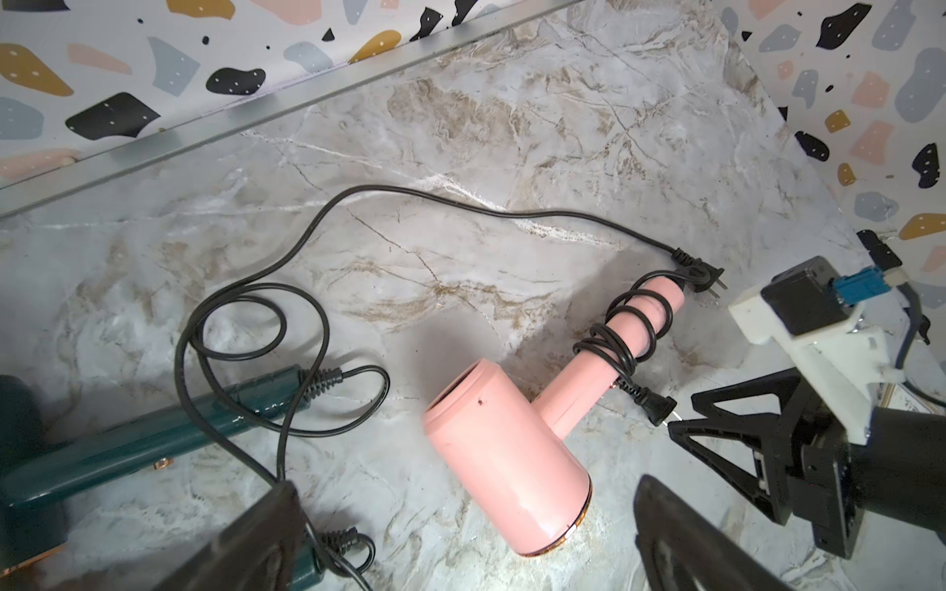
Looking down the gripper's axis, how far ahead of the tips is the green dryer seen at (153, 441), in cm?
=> 9.2 cm.
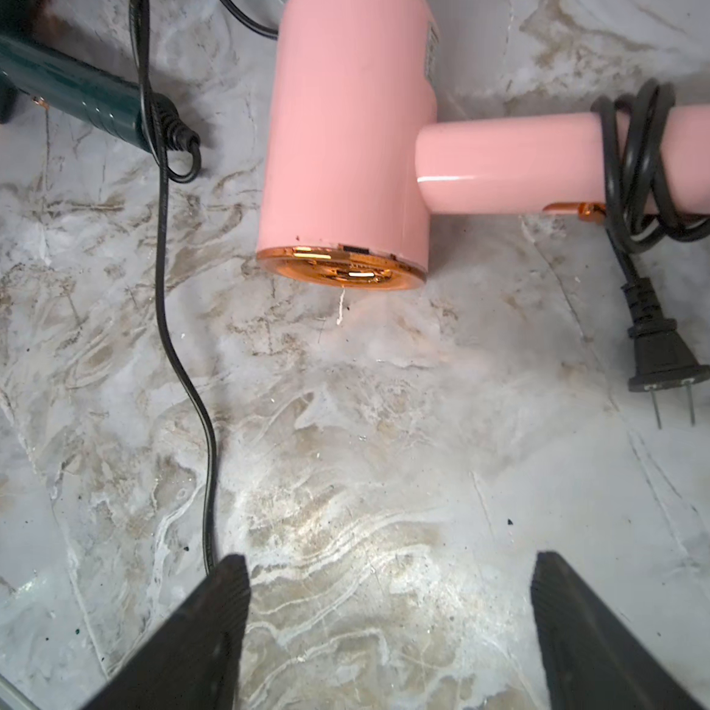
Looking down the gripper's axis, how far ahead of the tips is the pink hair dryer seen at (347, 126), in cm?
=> 10.6 cm.
